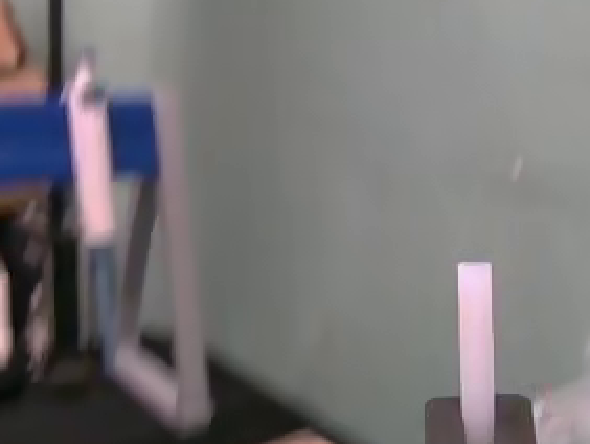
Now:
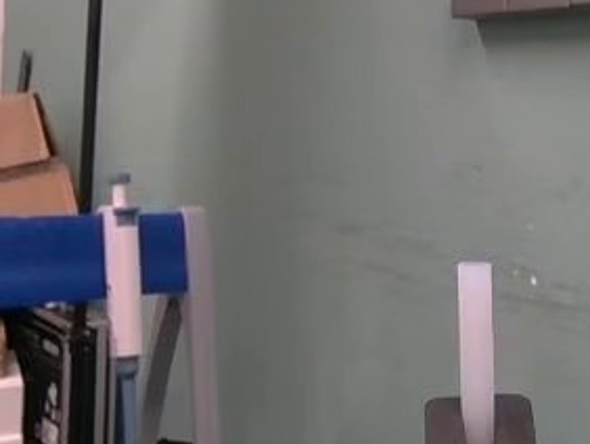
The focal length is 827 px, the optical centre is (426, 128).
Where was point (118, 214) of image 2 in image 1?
[82, 95]
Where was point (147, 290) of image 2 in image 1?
[117, 174]
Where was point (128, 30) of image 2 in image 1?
out of view
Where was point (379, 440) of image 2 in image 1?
[364, 329]
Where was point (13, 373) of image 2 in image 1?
out of view
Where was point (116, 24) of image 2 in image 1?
out of view
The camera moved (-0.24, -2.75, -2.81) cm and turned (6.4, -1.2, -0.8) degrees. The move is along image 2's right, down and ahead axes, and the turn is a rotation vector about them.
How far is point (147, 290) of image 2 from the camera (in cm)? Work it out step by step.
Same point in image 1: (117, 174)
Lens distortion: small
Without the rotation = (117, 174) rotated by (-6.4, 1.2, 0.8) degrees = (132, 263)
Disparity in y = 263 - 290 = -27 px
Pixels from centre = 263 - 128 = 135 px
Depth = (focal length * move down - pixels from centre * move ahead) / disparity = (827 * (-2.75) - 135 * (-2.81)) / (-27) = (-2274.25 - (-379.35)) / (-27) = -1894.9 / (-27) = 70.2 cm
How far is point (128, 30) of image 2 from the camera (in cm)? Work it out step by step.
Same point in image 1: out of view, so can't triangulate
Estimated depth ≈ 174.7 cm
